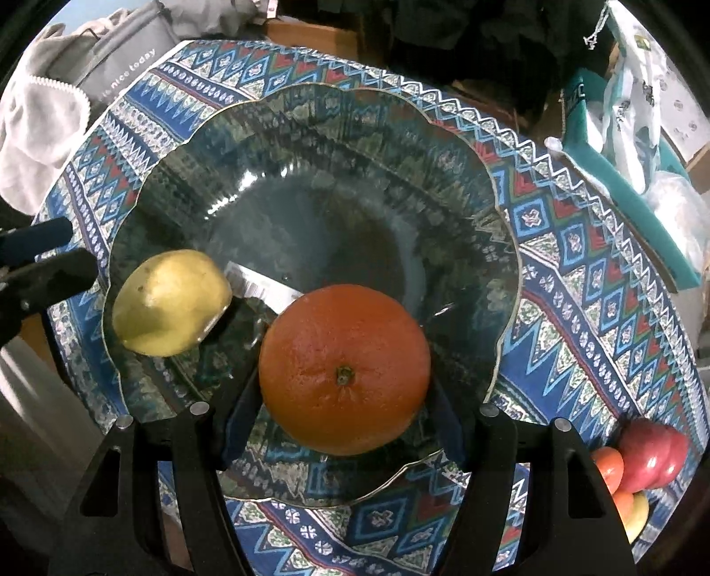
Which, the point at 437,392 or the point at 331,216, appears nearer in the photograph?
the point at 437,392

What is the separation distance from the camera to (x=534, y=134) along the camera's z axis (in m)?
0.351

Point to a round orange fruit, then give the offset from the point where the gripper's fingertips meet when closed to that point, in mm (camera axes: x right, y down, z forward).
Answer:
[344,370], offset (-1, -11, -49)

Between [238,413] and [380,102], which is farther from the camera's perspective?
[380,102]

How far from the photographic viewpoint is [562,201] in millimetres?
142

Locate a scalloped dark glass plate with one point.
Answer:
[466, 146]

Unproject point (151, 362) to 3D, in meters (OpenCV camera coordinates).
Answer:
(-0.140, 0.055, 0.158)

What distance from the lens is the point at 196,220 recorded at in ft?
0.605

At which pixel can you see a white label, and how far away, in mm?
[262, 286], 172 mm

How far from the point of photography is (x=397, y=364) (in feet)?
0.278

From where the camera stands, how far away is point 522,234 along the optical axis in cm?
14.7

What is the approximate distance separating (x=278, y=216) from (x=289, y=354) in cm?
12.2

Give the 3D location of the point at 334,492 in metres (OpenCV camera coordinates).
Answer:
(-0.005, 0.116, 0.123)

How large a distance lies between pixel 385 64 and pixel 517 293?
753 mm

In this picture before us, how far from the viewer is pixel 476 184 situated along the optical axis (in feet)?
0.376

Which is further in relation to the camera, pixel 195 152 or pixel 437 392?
pixel 195 152

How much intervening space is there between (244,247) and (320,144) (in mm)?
89

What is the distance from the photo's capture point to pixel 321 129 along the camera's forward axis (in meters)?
0.163

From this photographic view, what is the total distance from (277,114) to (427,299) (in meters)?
0.161

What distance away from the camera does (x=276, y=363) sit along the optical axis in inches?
3.44
